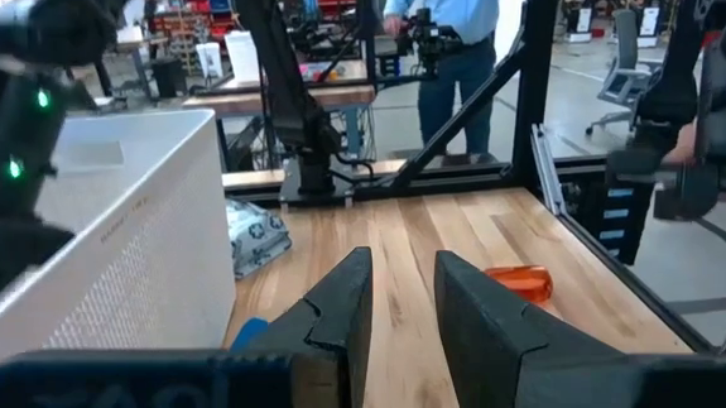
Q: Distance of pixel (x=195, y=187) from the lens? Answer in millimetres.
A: 351 millimetres
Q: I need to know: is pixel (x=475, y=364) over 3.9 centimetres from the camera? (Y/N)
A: Y
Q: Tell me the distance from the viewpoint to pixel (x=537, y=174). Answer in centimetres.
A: 70 centimetres
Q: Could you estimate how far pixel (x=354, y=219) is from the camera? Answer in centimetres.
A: 67 centimetres
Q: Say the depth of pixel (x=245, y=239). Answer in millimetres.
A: 558 millimetres
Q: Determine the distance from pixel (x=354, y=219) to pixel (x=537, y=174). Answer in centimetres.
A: 33 centimetres
